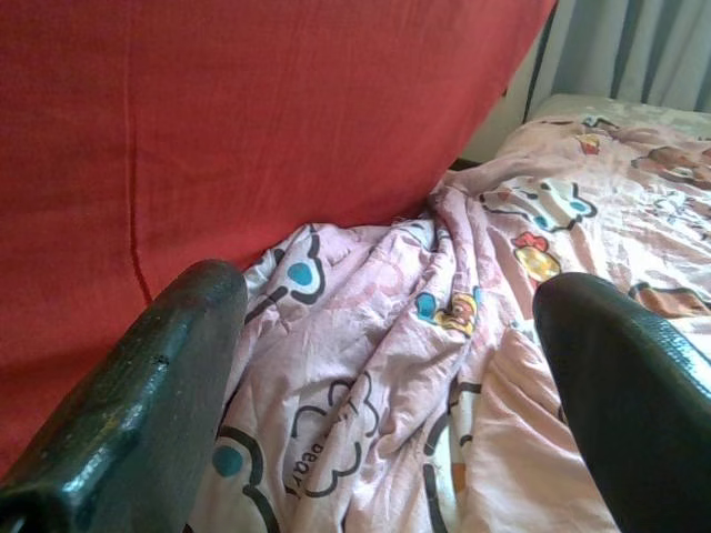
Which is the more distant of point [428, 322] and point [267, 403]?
point [428, 322]
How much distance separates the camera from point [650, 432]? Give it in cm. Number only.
6.5
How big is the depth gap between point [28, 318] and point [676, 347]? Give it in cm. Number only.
16.3
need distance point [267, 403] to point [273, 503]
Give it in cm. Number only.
8.5
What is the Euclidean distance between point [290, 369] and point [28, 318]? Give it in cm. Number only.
22.3
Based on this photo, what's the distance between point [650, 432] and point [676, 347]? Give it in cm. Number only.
1.3
